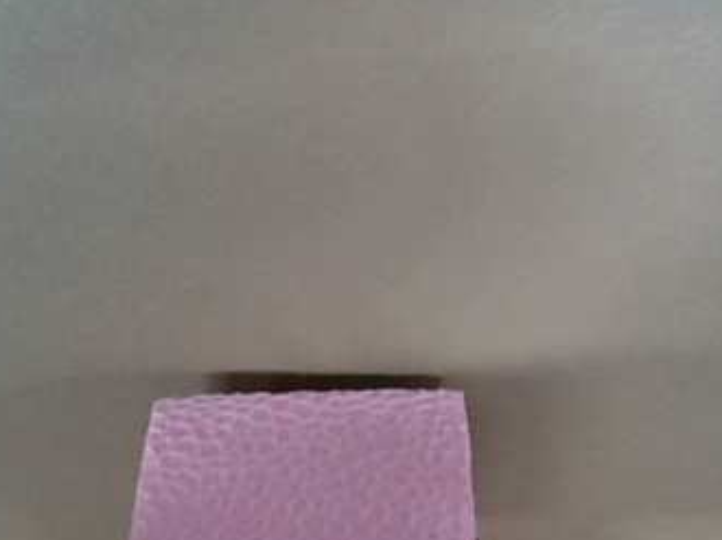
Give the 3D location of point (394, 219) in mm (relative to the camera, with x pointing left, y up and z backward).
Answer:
(-6, 10, -160)

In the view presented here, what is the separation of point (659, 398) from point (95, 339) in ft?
0.38

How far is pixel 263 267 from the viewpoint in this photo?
0.17 m

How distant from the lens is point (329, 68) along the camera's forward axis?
15.0cm

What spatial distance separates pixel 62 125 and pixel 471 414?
0.324 ft

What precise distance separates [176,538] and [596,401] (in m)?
0.09

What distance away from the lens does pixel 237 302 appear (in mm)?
170

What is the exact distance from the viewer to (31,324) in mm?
175

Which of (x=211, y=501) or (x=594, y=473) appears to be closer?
(x=211, y=501)

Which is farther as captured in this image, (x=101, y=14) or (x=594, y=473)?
(x=594, y=473)

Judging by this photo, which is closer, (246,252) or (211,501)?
(211,501)

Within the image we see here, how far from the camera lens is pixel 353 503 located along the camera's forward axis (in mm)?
145

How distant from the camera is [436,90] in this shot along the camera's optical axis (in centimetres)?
15.0

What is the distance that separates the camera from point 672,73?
0.479 feet

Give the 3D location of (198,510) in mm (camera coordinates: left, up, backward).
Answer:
(27, -40, -140)

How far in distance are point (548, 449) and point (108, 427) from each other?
0.09 metres

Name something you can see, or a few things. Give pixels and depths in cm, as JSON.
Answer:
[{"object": "pink block", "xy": [298, 532], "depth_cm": 14.0}]

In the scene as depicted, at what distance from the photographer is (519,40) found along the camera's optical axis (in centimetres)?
14.6
